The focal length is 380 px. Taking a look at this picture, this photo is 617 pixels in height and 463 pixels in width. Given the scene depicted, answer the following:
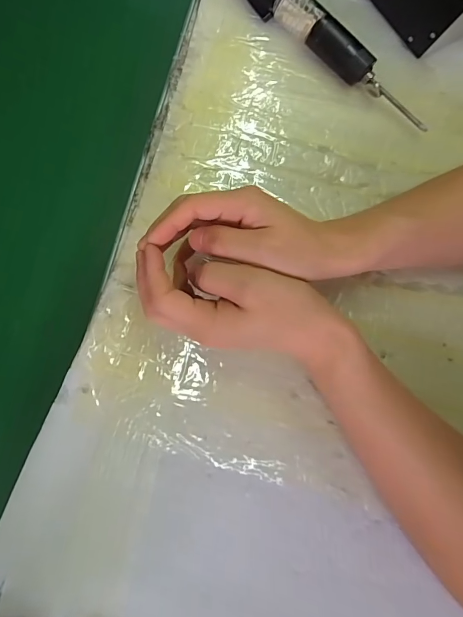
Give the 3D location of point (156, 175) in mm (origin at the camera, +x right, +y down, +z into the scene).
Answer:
(-78, -138, 344)

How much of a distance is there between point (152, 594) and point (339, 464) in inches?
6.92

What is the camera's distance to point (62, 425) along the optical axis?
32.2 cm

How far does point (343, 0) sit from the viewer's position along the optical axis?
0.38m

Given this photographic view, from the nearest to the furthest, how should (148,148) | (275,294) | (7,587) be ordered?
(275,294) < (7,587) < (148,148)

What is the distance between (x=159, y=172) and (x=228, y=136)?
8.0 cm

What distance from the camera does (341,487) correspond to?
363 mm

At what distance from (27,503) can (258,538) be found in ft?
0.60

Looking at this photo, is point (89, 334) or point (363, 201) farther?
point (363, 201)

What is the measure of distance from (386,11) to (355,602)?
1.814 feet

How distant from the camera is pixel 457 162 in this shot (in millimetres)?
394

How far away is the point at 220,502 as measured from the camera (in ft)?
1.13

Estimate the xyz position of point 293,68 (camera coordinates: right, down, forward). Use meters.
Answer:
(0.064, -0.266, 0.372)

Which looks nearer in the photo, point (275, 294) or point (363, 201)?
point (275, 294)

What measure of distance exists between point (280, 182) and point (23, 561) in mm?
378

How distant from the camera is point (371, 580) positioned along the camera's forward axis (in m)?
0.37

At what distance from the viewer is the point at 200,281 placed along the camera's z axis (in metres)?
0.26

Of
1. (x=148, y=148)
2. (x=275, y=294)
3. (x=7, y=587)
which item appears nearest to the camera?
(x=275, y=294)

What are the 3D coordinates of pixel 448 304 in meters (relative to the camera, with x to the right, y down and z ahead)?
(0.195, -0.017, 0.390)

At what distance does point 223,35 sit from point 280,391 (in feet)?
1.21

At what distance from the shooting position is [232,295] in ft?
0.82

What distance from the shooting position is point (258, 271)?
253 mm

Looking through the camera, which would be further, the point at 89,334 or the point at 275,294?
the point at 89,334
